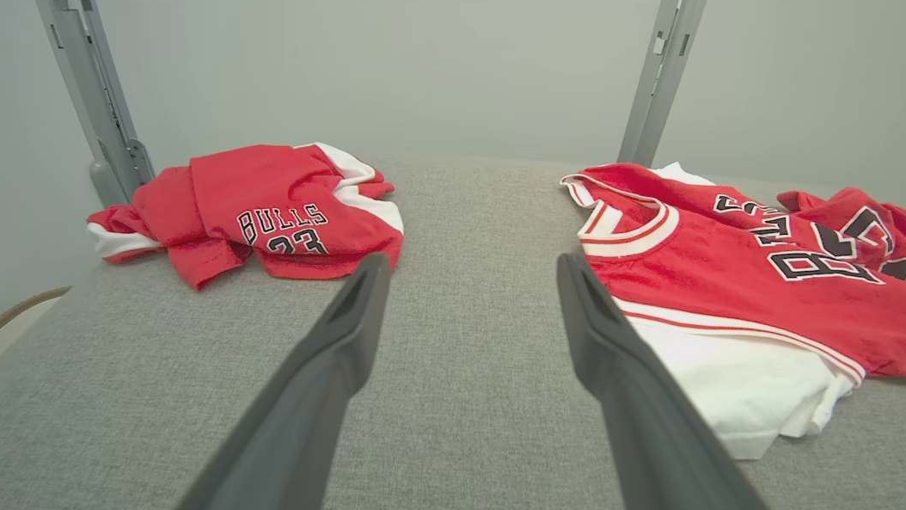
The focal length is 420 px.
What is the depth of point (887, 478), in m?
0.212
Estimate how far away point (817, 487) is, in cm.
20.8
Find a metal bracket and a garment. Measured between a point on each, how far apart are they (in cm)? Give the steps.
Metal bracket: at (121, 169), depth ≈ 78.5 cm
Garment: at (282, 202), depth ≈ 32.0 cm
Difference across the image ≈ 52.1 cm
Depth difference = 78.5 - 32.0 = 46.5 cm
Total distance = sqrt(difference across the image^2 + depth difference^2) = sqrt(52.1^2 + 46.5^2) = 69.8 cm
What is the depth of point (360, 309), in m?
0.084
